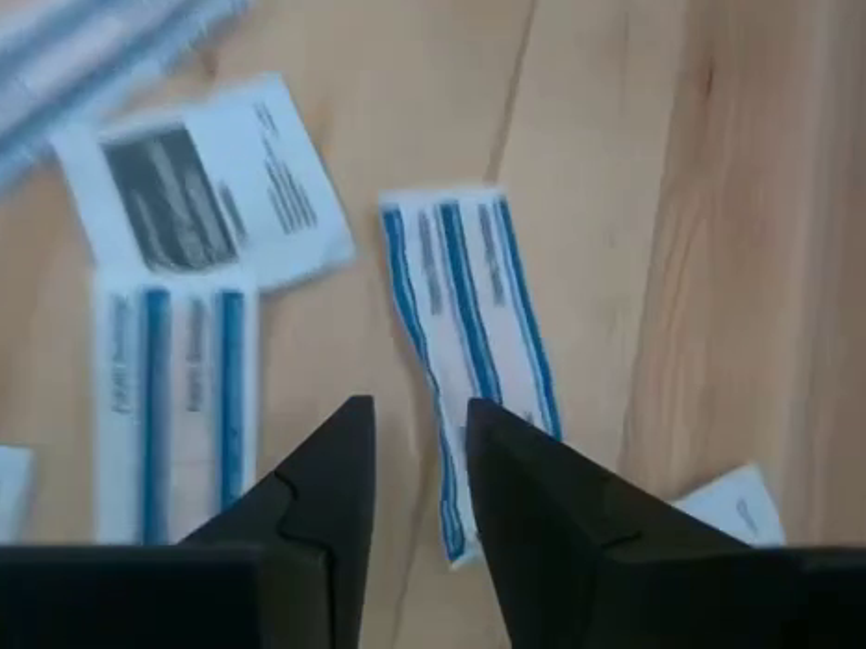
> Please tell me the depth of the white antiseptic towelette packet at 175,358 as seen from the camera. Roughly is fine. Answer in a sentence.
That's 0.14 m.
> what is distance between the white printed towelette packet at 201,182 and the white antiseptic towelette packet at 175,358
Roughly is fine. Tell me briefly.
About 0.04 m apart.
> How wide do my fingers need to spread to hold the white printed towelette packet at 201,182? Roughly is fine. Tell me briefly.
About 0.06 m, judging by the image.
